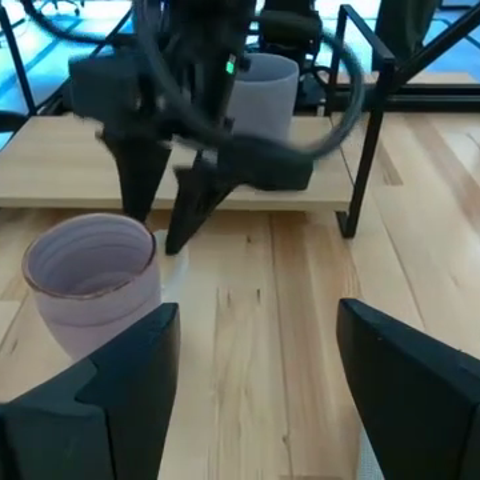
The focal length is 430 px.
1. Suppose you stand behind the camera facing the same way. Which shoulder, left or right, is the lavender mug @ [92, 272] farther from?
Right
2. On which side of the pale handle @ [175, 282], left or right as the camera sees it, should a brace go so it doesn't tip when the gripper pushes it sideways?
Left
3. If you cut the photo vertically between the pale handle @ [175, 282] and the lavender mug @ [92, 272], would the lavender mug @ [92, 272] be on the left-hand piece?
Yes
